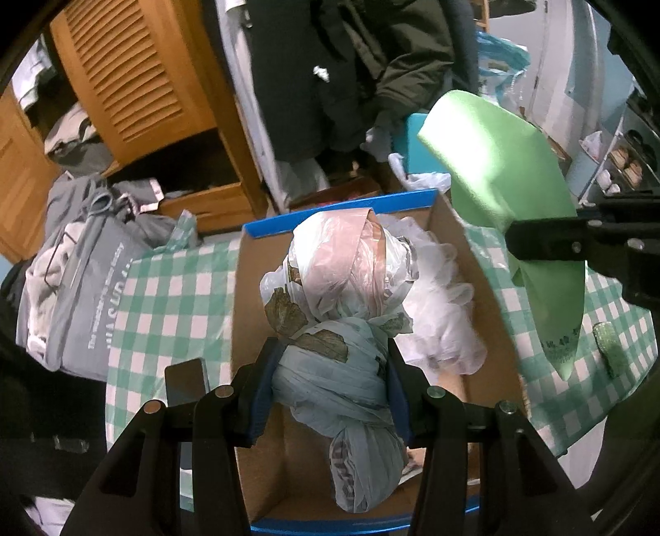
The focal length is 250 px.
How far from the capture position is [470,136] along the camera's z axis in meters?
0.087

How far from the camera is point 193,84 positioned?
0.395 m

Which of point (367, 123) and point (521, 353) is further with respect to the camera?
point (367, 123)

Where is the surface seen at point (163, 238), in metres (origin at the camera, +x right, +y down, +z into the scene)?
(-0.533, -0.128, 0.682)

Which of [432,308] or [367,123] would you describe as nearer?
[432,308]

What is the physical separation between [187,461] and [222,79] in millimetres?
818

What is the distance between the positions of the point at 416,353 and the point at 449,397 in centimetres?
11.2

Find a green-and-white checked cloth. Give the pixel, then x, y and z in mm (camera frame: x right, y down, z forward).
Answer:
(165, 297), at (-278, 34, 365)

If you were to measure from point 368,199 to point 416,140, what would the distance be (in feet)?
1.022

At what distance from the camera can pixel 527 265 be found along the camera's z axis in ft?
0.312

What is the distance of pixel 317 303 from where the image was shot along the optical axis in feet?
0.341

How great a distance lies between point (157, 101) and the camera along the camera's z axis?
1.335 ft

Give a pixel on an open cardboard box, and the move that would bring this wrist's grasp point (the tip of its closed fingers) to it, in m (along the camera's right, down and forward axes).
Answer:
[264, 478], offset (-0.059, 0.150, 0.042)

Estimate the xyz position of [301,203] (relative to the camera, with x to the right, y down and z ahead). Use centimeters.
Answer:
(-8.5, -23.5, 77.4)

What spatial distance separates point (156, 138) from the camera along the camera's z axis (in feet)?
1.635

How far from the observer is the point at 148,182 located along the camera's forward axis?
685 millimetres

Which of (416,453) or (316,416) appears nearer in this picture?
(316,416)

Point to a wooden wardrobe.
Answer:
(136, 82)

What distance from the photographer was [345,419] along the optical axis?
9.0 centimetres

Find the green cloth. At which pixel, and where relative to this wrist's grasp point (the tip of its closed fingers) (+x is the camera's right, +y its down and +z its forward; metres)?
(507, 182), offset (0.081, -0.078, -0.043)

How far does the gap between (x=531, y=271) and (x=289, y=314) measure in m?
0.119
